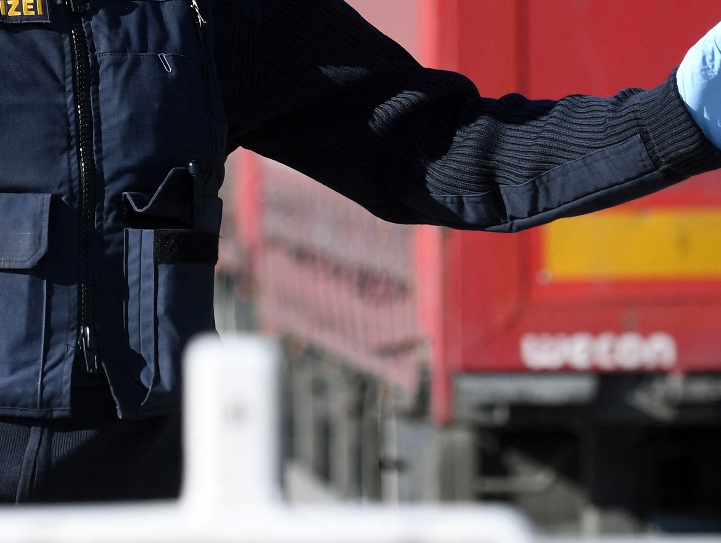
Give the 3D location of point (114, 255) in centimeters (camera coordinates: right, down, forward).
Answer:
(-26, -2, 547)

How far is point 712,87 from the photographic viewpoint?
5.64m

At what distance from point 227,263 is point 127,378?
10063 mm

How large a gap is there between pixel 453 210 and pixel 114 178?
64cm

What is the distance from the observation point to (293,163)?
6252mm

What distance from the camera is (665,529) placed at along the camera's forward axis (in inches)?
398

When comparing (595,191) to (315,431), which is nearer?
(595,191)

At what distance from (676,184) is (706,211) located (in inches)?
89.7

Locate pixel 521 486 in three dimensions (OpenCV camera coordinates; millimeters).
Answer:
(313, 420, 10090)

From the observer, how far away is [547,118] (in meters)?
5.97

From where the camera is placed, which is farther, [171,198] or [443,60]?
[443,60]

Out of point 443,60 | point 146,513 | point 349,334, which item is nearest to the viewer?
point 146,513

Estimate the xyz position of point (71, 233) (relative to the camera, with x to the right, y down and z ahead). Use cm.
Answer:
(-30, -4, 543)

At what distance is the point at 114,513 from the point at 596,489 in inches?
256

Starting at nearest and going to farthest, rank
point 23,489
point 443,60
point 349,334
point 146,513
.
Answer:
point 146,513, point 23,489, point 443,60, point 349,334

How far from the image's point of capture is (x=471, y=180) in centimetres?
600

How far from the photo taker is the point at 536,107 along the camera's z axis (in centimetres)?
606

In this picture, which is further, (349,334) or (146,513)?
(349,334)

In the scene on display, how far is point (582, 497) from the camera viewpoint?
33.2 ft

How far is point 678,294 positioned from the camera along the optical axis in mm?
9432

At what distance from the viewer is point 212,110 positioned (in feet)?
18.7

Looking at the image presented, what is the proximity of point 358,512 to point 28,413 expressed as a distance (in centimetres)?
173

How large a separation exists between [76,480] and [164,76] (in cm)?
46
